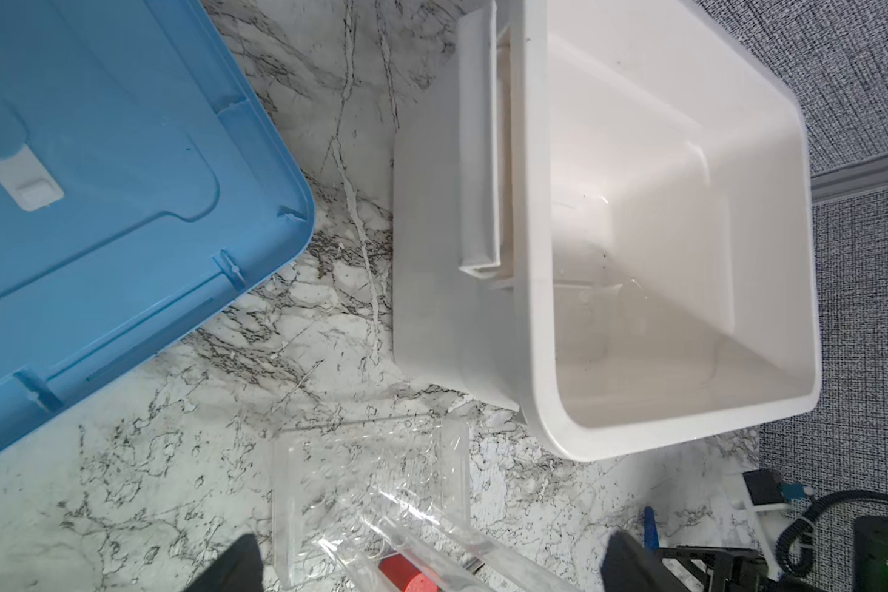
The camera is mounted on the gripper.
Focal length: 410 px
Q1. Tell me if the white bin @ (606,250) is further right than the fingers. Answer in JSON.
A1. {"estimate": true}

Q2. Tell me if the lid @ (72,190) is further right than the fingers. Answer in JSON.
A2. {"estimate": false}

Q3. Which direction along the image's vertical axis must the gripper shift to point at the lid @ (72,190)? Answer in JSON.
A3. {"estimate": "up"}

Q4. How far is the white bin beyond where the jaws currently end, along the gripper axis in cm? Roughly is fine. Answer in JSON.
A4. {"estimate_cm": 38}

